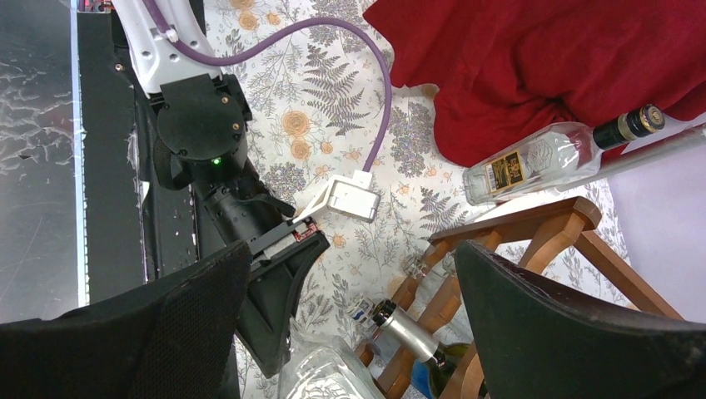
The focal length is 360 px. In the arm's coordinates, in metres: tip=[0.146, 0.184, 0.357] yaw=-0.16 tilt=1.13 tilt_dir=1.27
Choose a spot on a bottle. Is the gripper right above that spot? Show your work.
Bottle: at (552, 160)
Going straight down, the gripper lands at: (302, 268)
Error right in the image ~ 0.295 m
Error up in the image ~ 0.131 m
Image right, in the arm's axes = (cos(yaw), sin(yaw)) = (cos(-0.16), sin(-0.16)) = (0.987, -0.159)
Image up, in the arm's axes = (-sin(yaw), cos(yaw)) = (0.159, 0.987)
Move = error right * image right + error up * image up = 0.295 * (0.987, -0.159) + 0.131 * (0.159, 0.987) = (0.312, 0.082) m
New position = tip + move = (0.146, 0.184) + (0.312, 0.082) = (0.458, 0.266) m
Distance to move = sqrt(0.312**2 + 0.082**2) = 0.323 m
Lined up (within 0.02 m)? 0.323 >= 0.02, so no
